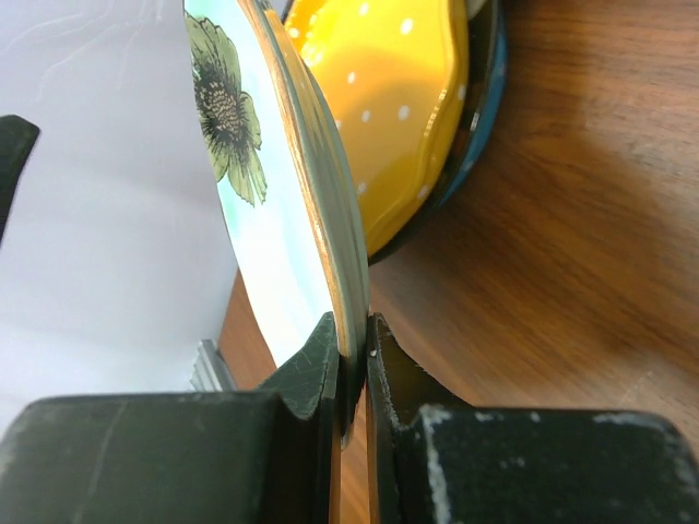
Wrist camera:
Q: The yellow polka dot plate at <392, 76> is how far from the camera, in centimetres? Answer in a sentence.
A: The distance between the camera and the yellow polka dot plate at <392, 76> comes out to 22.1 centimeters.
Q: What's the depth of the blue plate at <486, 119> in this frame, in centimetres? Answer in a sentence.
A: In camera coordinates, the blue plate at <486, 119> has a depth of 21.7 centimeters.
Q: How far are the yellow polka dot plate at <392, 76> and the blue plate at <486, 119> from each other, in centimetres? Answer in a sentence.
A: distance from the yellow polka dot plate at <392, 76> to the blue plate at <486, 119> is roughly 5.3 centimeters
